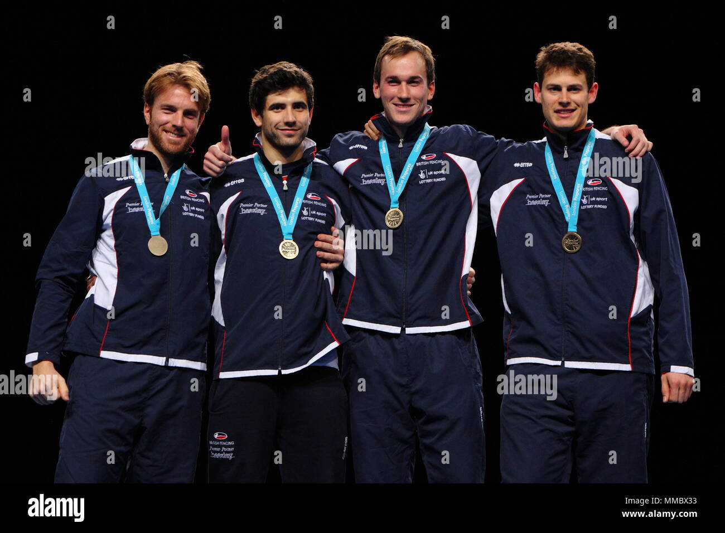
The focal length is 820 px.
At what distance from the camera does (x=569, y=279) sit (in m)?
3.23

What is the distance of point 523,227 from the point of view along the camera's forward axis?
332 cm

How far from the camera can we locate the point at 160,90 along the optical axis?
11.7 feet

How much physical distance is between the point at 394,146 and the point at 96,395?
158 cm

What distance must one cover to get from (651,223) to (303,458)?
1652 mm

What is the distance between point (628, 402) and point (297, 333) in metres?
1.31

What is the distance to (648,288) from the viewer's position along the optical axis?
3.27 metres

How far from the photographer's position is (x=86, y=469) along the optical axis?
3193mm

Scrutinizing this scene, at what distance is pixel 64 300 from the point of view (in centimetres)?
339

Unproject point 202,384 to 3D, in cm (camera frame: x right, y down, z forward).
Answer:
(-67, 49, 342)

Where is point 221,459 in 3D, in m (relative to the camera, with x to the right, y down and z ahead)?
(-0.55, 0.75, 3.21)

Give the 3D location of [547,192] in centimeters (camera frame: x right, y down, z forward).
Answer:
(75, -30, 332)

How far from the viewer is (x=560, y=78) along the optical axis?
333 cm

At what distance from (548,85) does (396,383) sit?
53.6 inches

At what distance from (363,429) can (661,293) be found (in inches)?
51.1

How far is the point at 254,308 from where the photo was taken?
3.27 metres

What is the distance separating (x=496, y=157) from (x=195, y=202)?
1.29m

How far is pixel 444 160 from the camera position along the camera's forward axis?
3420 millimetres
